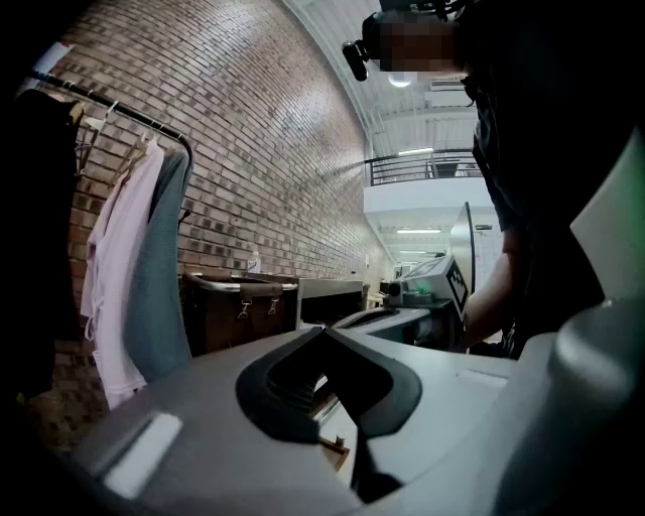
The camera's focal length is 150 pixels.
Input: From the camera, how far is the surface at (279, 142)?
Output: 3.4 feet
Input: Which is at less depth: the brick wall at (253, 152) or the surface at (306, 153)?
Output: the brick wall at (253, 152)
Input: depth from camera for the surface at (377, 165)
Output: 10.7 feet
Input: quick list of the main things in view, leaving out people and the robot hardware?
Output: Hanging clothes, garment rack, brick wall, brown bin, upper-level railing
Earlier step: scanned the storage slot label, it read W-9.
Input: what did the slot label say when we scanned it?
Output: The slot label read W-9.
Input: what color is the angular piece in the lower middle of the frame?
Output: It's black.
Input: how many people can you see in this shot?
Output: There's one person in view.
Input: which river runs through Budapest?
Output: The Danube
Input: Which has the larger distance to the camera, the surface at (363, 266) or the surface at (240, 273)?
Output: the surface at (363, 266)
